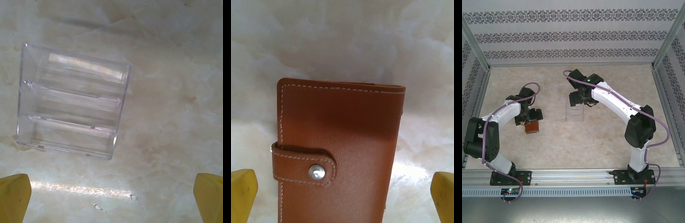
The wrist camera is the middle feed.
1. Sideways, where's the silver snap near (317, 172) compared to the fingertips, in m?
0.016 left
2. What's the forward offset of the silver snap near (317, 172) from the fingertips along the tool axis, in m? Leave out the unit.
0.012
